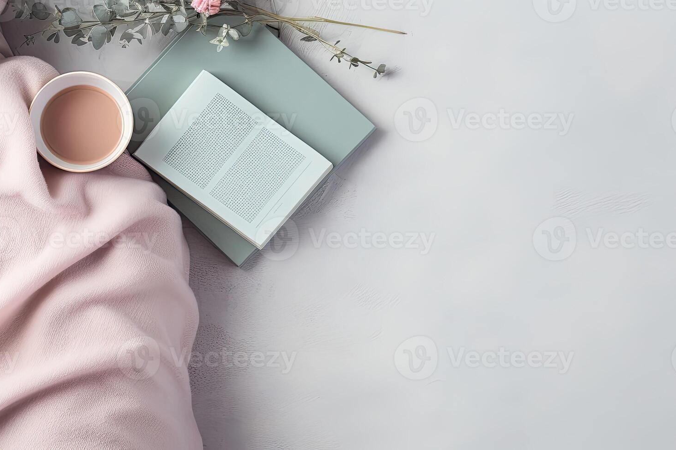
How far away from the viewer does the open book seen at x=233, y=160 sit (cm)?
It's 66.3 cm away.
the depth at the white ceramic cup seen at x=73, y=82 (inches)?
About 23.6 in.
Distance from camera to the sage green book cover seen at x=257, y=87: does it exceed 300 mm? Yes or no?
yes
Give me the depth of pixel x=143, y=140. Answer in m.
The depth is 0.665 m.
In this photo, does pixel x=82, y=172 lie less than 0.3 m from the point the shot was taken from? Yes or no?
no
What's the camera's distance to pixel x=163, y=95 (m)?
Estimated at 0.669 m.
